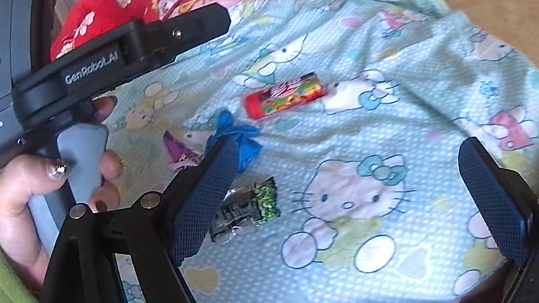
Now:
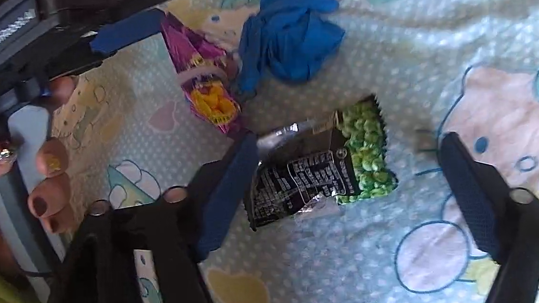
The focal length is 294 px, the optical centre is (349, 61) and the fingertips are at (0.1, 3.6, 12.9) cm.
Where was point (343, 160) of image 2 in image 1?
[255, 202]
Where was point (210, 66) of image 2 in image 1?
[190, 161]
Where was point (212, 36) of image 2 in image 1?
[188, 146]
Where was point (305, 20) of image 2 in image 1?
[240, 140]
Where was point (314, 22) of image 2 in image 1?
[245, 141]
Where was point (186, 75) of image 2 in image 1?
[177, 165]
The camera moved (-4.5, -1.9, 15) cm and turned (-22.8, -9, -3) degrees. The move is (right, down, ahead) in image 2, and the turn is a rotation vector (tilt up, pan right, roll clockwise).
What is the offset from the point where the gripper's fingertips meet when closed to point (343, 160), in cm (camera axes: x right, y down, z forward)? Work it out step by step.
In image 1: (255, 202)
Lens distortion: too large to triangulate
Estimated depth ≈ 11.6 cm
Right of the camera ≈ -0.2 cm
Down from the camera ≈ 4.1 cm
Offset = (right, down, depth) - fingertips = (-0.2, 4.1, 11.6) - (0.1, 3.6, 12.9) = (-0.3, 0.5, -1.3) cm
Between the fingers? yes
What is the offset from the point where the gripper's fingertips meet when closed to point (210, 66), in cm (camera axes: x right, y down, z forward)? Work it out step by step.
In image 1: (190, 161)
Lens distortion: too large to triangulate
Estimated depth ≈ 14.8 cm
Right of the camera ≈ -7.6 cm
Down from the camera ≈ 0.3 cm
Offset = (right, down, depth) - fingertips = (-7.6, 0.3, 14.8) - (0.1, 3.6, 12.9) = (-7.7, -3.3, 1.9) cm
Between the fingers? no
